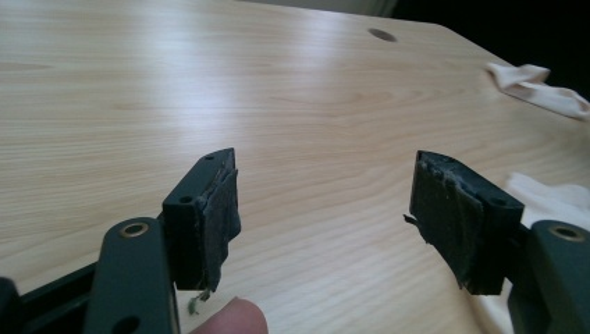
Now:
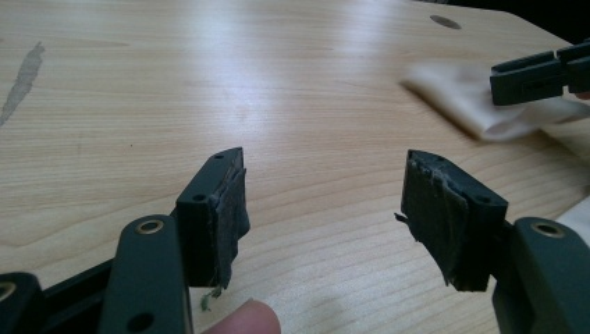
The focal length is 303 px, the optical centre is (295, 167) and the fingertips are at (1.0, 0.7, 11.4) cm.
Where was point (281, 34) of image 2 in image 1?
[225, 51]
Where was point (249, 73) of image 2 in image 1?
[198, 92]
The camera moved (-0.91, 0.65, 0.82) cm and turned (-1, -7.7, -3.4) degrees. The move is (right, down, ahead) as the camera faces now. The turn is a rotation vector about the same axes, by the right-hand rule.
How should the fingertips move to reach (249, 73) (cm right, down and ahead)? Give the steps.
Match in image 1: (198, 92)
Lens distortion: small
Corrected for the turn = (198, 92) rotated by (1, 7.7, 3.4) degrees = (246, 85)
Shift in y = 85 − 73 = 12 px
Pixels from centre = 85 − 167 = -82 px
Depth = (focal length × move down − pixels from centre × move ahead) ÷ shift = (303 × 0.65 − (-82) × 0.82) ÷ 12 = (196.95 − (-67.24)) ÷ 12 = 264.19 ÷ 12 = 22.0 cm
Right of the camera = (x − centre x) × depth ÷ focal length = (249 − 295) × 22.0 ÷ 303 = -3.3 cm
Down from the camera = (y − centre y) × depth ÷ focal length = (73 − 167) × 22.0 ÷ 303 = -6.8 cm
From the fingertips = (right, down, depth) − fingertips = (-3.3, -6.8, 22.0) − (1.0, 0.7, 11.4) = (-4.3, -7.5, 10.6) cm
Is that point where the fingertips would close? no
